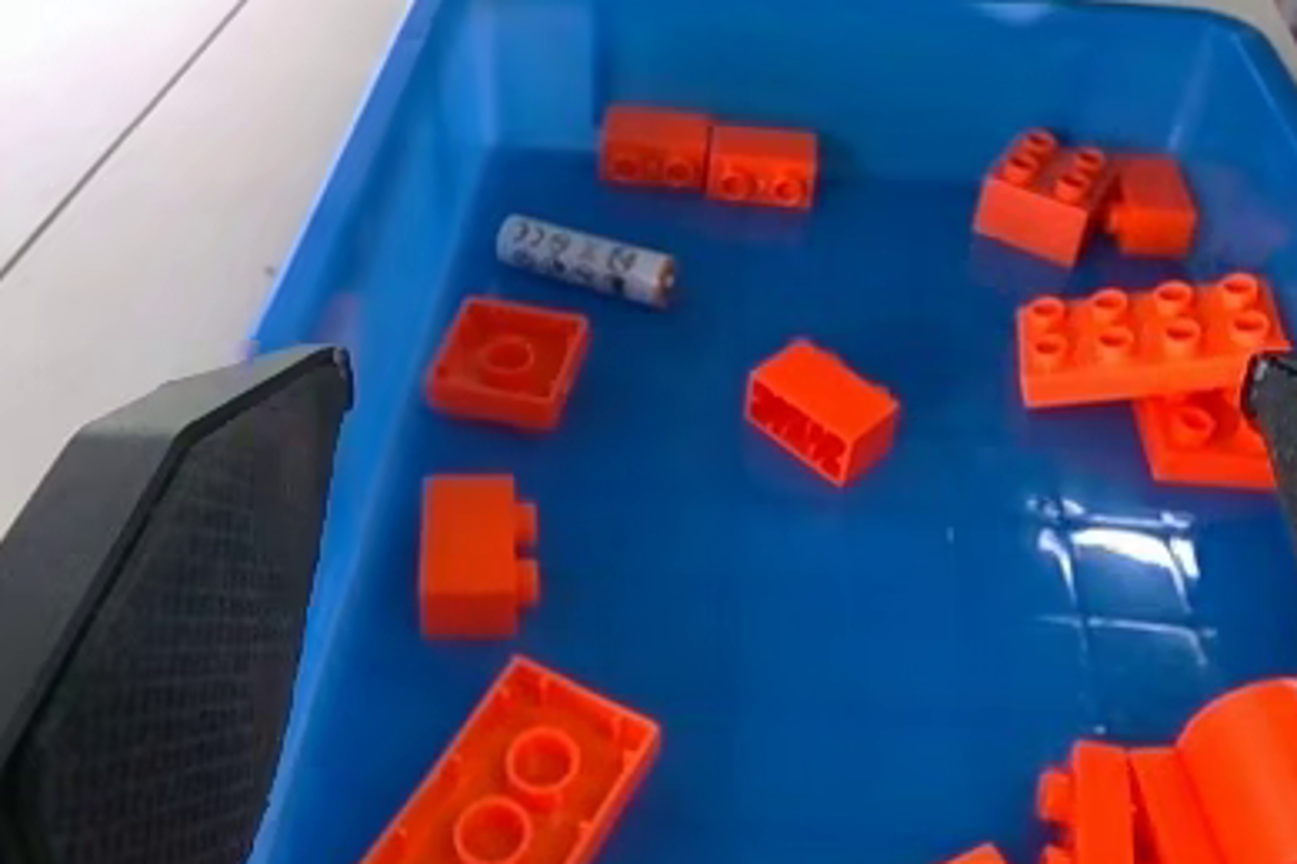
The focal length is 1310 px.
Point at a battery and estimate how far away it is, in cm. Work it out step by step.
Pixel: (631, 271)
Endpoints: (497, 234), (673, 285)
Size in pixels = sqrt((673 - 497)^2 + (285 - 234)^2) = 183 px
Physical size: about 4.8 cm
Depth = focal length * physical size / size in pixels = 1310 * 4.8 / 183 = 34.4 cm
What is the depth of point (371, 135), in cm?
29.5
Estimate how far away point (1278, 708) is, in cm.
21.7
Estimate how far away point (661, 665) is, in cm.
25.5
